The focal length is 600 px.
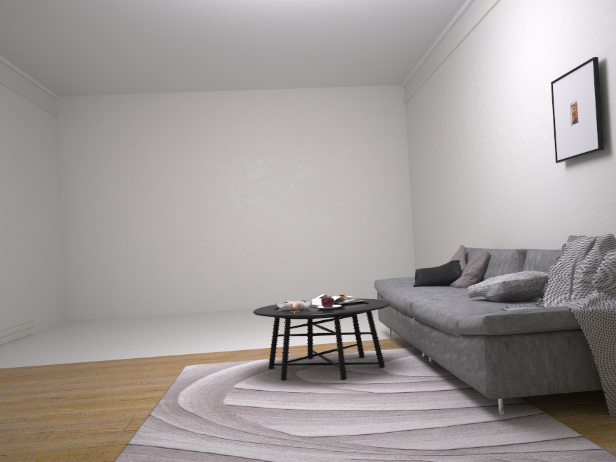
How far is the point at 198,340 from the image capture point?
597cm

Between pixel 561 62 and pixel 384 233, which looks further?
pixel 384 233

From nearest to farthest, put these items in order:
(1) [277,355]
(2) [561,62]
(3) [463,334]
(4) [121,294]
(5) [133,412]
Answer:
(3) [463,334] → (5) [133,412] → (2) [561,62] → (1) [277,355] → (4) [121,294]

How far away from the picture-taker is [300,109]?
29.5 ft

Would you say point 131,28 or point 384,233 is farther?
point 384,233

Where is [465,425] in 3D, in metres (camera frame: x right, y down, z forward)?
(0.71, 0.88, 2.68)

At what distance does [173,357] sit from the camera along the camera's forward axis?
5060mm

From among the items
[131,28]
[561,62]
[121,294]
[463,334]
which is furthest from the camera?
[121,294]

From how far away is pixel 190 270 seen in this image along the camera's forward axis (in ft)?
29.0

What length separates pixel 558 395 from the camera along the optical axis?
3081 mm

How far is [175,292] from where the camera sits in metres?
8.81

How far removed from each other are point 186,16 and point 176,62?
150cm

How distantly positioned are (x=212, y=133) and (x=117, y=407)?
233 inches

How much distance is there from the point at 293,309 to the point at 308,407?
41.3 inches

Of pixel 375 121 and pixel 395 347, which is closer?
pixel 395 347

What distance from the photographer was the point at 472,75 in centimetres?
603

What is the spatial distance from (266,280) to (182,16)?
4.07 m

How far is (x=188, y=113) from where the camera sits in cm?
889

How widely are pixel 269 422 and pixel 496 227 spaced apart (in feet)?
11.3

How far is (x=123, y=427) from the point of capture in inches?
121

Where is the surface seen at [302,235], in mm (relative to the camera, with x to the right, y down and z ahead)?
(-74, 61, 8929)

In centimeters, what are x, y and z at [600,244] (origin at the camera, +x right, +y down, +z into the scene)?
(150, 7, 303)

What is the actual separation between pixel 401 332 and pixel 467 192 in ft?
7.84
